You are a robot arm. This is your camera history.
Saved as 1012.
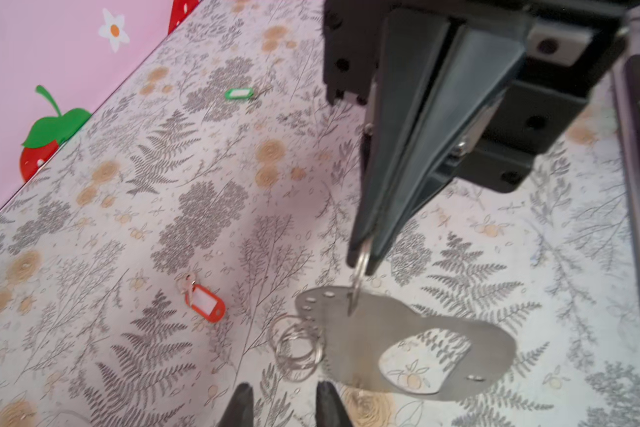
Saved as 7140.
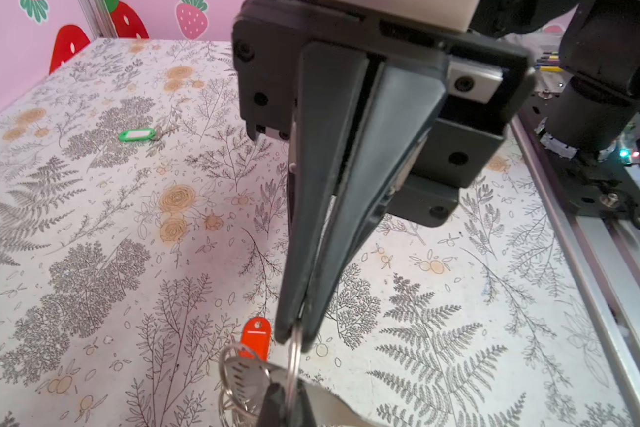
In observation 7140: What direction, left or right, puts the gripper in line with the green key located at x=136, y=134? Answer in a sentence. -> The side of the gripper that the green key located at x=136, y=134 is on is the left.
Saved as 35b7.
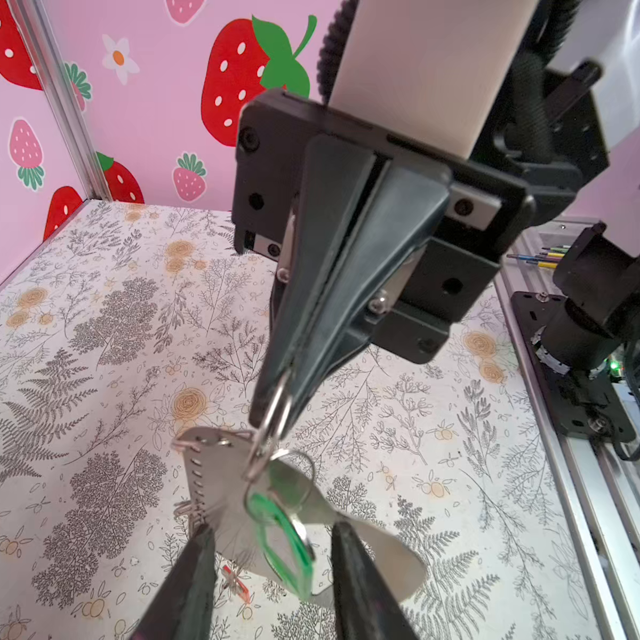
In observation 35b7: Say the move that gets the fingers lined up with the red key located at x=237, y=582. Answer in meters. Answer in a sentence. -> To center the red key located at x=237, y=582 on the tool axis, the gripper moves 0.028 m left and 0.209 m down.
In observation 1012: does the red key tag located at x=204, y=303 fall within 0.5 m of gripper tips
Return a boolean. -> true
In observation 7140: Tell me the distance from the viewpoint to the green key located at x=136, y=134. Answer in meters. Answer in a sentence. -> The green key located at x=136, y=134 is at a depth of 0.432 m.
